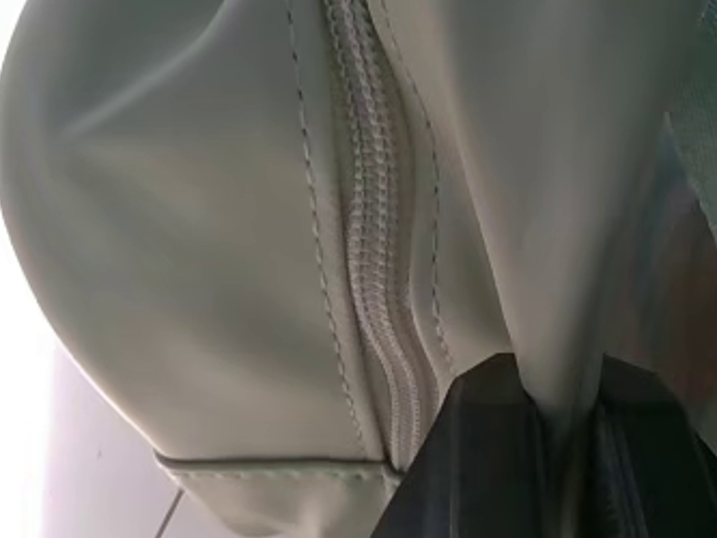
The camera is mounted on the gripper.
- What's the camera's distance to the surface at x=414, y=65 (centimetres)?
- Roughly 9.1 centimetres.
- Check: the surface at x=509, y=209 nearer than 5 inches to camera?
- Yep
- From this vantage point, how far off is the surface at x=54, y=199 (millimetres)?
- Close to 113 millimetres.
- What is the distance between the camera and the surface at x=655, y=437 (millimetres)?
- Estimated at 70 millimetres.
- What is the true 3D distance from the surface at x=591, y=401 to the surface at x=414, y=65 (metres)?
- They're about 0.040 metres apart.
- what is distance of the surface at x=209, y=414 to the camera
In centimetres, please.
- Somewhere near 13.2 centimetres.
